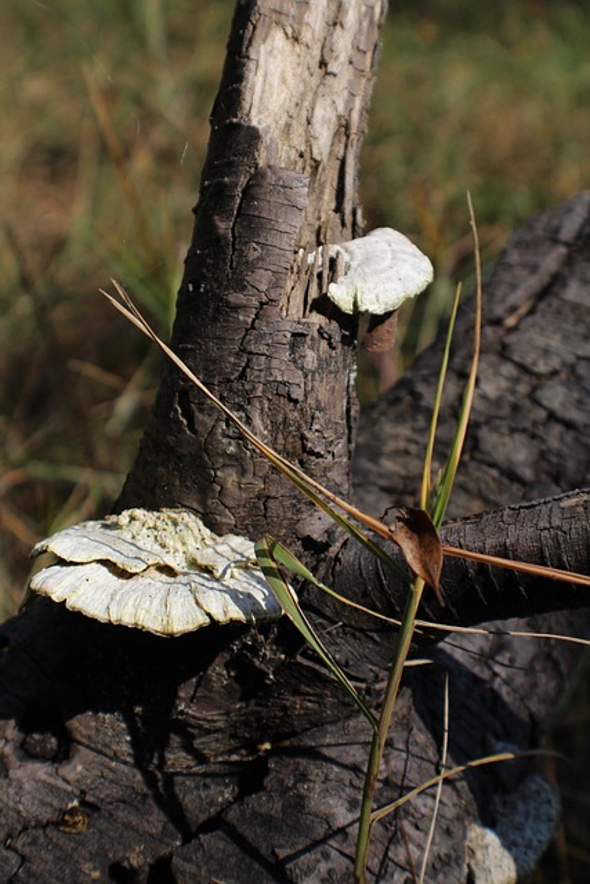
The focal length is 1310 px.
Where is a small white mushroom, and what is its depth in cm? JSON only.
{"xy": [155, 573], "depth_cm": 33.2}
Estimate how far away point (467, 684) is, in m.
0.406
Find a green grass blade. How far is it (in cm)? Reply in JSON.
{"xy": [467, 398], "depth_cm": 33.9}
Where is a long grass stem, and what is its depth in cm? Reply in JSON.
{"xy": [386, 724], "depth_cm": 30.5}
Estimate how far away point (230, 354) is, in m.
0.355
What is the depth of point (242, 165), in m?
0.353
